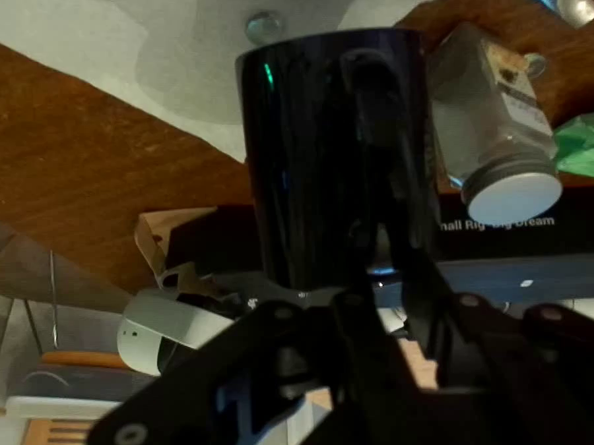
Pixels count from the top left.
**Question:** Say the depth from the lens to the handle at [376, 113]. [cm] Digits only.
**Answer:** 14.8

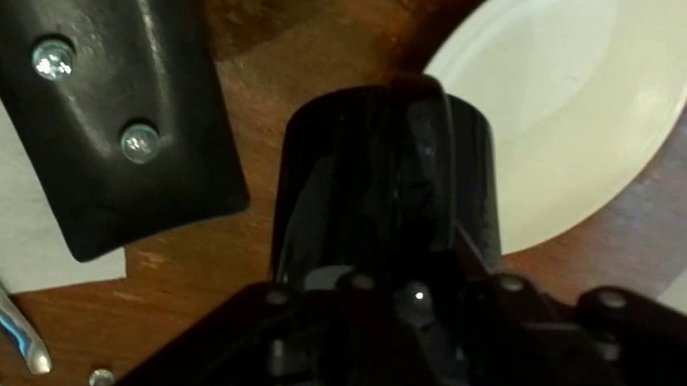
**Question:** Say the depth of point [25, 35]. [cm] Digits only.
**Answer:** 25.0

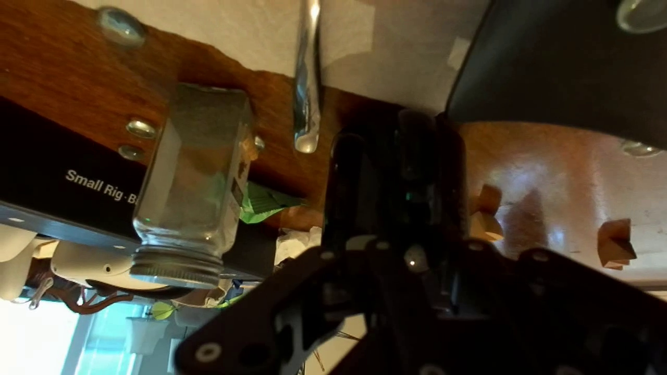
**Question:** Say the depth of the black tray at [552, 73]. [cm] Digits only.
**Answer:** 13.0

